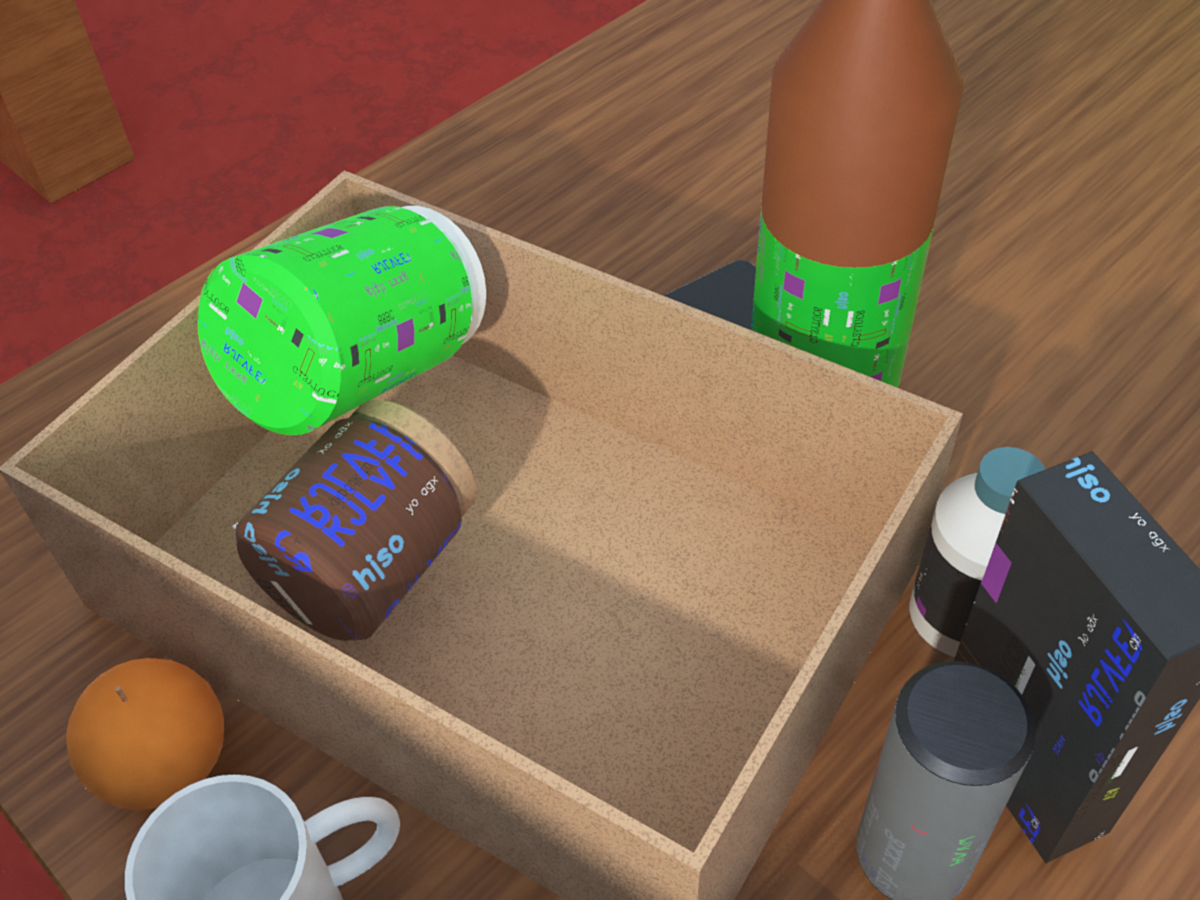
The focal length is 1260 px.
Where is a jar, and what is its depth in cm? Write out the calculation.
Pixel: (357, 520)
Opposite edges: (298, 460), (421, 575)
Apparent size = sqrt((421 - 298)**2 + (575 - 460)**2) = 168 px
Actual size ~ 8.1 cm
Depth = focal length * actual size / apparent size = 1260 * 8.1 / 168 = 60.8 cm
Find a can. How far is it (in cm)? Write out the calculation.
Pixel: (942, 780)
Opposite edges: (877, 765), (1006, 803)
Apparent size = sqrt((1006 - 877)**2 + (803 - 765)**2) = 134 px
Actual size ~ 5.2 cm
Depth = focal length * actual size / apparent size = 1260 * 5.2 / 134 = 48.9 cm
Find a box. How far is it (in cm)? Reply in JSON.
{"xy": [1087, 645], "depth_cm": 48.9}
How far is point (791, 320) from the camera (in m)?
0.662
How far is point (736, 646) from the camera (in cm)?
66.0
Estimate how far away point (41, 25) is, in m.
1.882
